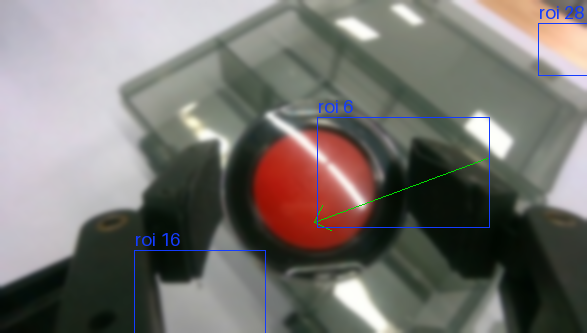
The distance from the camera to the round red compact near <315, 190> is 0.087 meters.
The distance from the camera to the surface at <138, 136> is 0.194 meters.
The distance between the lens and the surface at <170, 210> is 0.067 meters.
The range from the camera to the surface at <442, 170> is 0.080 meters.
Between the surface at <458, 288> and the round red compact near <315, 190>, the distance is 0.135 meters.
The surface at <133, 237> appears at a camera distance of 0.062 meters.
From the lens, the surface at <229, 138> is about 0.198 meters away.
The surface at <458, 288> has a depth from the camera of 0.169 meters.
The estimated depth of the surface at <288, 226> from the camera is 0.085 meters.
